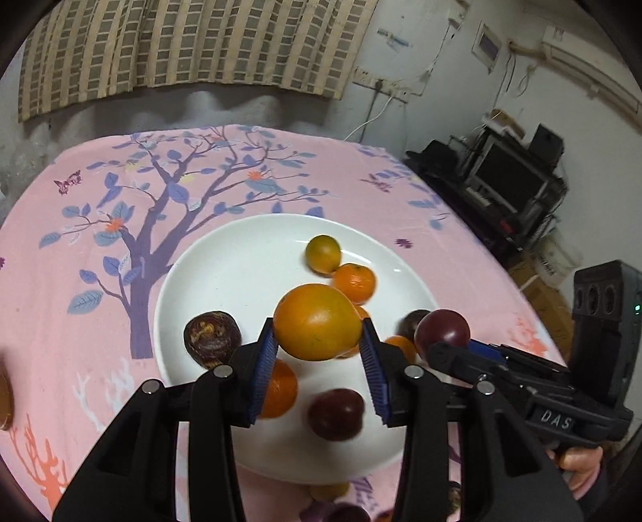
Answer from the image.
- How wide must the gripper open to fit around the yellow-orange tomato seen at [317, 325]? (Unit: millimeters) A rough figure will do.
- I'd put it at 36mm.
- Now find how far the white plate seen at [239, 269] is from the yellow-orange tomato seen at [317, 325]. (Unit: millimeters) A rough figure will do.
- Roughly 157mm in a straight line.
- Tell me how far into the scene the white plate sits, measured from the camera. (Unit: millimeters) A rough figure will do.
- I'd estimate 232mm.
